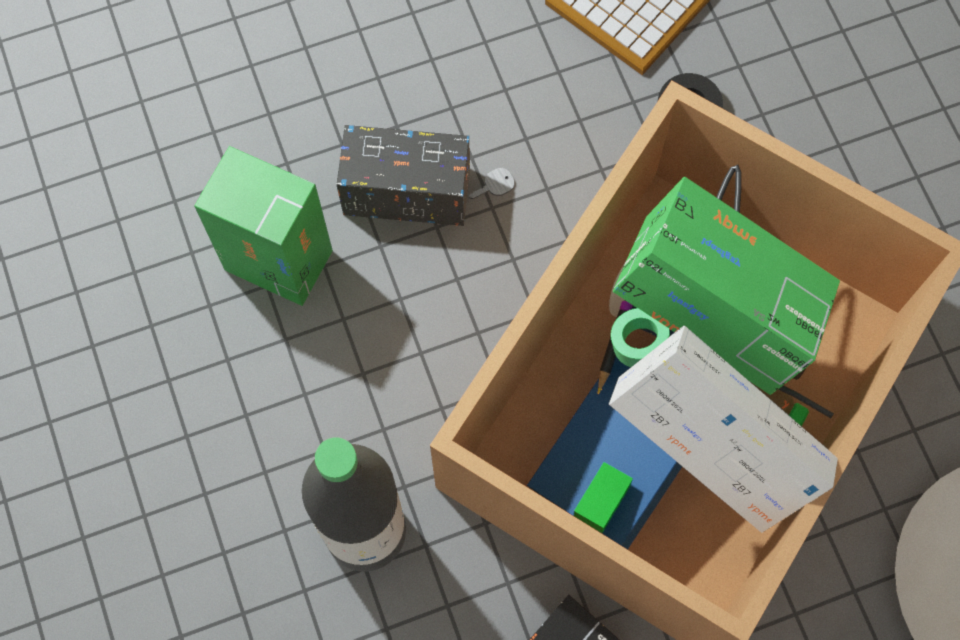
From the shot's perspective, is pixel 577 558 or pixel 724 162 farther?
pixel 724 162

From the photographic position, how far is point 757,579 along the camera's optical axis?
4.002ft

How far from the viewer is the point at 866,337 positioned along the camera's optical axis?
1.42 m

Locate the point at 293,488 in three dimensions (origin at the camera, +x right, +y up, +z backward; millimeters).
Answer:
(-175, -158, -1371)

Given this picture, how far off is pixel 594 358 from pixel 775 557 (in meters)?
0.30

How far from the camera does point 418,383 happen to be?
4.606ft

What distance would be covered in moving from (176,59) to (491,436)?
51.8 centimetres

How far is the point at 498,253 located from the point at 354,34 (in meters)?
0.29

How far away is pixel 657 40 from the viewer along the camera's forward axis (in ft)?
4.93

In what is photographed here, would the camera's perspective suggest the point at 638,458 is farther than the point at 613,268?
No

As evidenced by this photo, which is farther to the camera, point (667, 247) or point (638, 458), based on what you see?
point (638, 458)

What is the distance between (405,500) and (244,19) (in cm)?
54.0

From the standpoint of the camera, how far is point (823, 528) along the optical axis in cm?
136.0

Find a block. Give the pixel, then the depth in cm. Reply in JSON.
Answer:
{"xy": [602, 497], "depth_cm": 127.8}

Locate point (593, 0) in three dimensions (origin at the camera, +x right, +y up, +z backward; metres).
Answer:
(0.118, 0.332, -1.517)

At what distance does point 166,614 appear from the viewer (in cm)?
133.4

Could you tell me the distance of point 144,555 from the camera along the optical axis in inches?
53.20

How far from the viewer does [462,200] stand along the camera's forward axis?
4.572 feet
